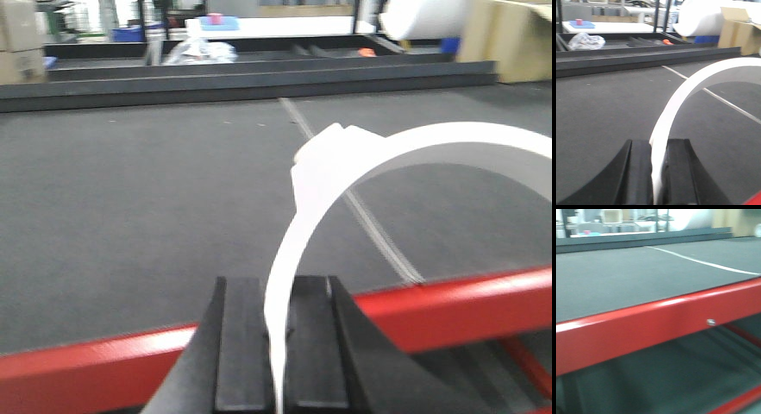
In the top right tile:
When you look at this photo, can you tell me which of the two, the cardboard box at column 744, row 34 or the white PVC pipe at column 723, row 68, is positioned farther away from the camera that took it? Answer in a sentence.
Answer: Between the white PVC pipe at column 723, row 68 and the cardboard box at column 744, row 34, the one that lies farther from the camera is the cardboard box.
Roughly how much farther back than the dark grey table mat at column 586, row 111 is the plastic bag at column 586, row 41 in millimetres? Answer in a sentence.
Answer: Taking the dark grey table mat at column 586, row 111 as the reference, the plastic bag at column 586, row 41 is farther away by 850 mm.
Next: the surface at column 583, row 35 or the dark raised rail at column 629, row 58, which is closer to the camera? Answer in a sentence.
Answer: Between the surface at column 583, row 35 and the dark raised rail at column 629, row 58, the lens is nearest to the dark raised rail at column 629, row 58.
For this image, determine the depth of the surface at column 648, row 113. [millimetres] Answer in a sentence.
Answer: Along the camera's viewing axis, the surface at column 648, row 113 is 805 mm out.
